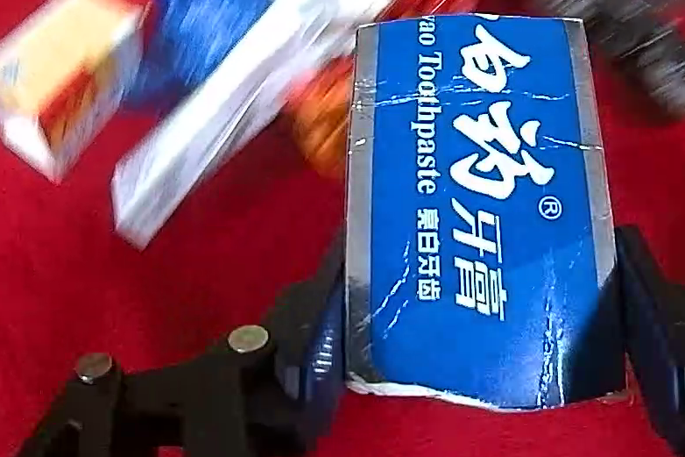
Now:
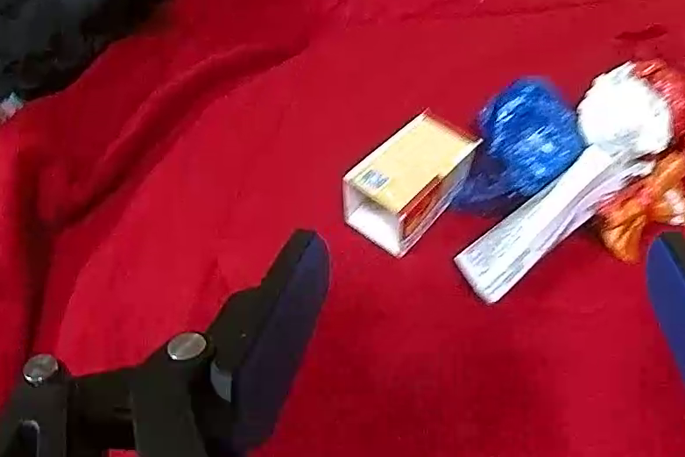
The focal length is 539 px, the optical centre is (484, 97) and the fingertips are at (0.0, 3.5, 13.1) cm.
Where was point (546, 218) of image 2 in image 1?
[206, 116]
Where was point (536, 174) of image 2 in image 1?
[207, 54]
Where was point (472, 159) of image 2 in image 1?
[141, 39]
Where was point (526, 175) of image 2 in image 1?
[196, 57]
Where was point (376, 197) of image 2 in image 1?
[9, 98]
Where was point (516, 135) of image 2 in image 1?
[185, 2]
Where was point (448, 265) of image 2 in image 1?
[106, 187]
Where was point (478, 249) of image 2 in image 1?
[131, 163]
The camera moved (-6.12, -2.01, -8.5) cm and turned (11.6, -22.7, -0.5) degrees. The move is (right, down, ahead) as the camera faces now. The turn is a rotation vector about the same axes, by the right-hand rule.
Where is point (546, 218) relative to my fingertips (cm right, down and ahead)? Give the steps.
Match in image 1: (206, 116)
Lens distortion: too large to triangulate
Estimated depth ≈ 28.5 cm
Right of the camera ≈ 3.4 cm
Down from the camera ≈ 6.5 cm
Offset = (right, down, depth) - fingertips = (3.4, 6.5, 28.5) - (0.0, 3.5, 13.1) = (3.4, 3.0, 15.4) cm
If I closed now, would that point be between the fingertips? no
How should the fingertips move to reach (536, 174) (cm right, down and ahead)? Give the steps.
Match in image 1: (207, 54)
Lens distortion: too large to triangulate
Estimated depth ≈ 32.1 cm
Right of the camera = (x - centre x) · depth / focal length = (536 - 484) · 32.1 / 539 = 3.1 cm
Down from the camera = (y - centre y) · depth / focal length = (174 - 97) · 32.1 / 539 = 4.6 cm
Offset = (right, down, depth) - fingertips = (3.1, 4.6, 32.1) - (0.0, 3.5, 13.1) = (3.1, 1.1, 19.0) cm
If I closed now, would that point be between the fingertips? no
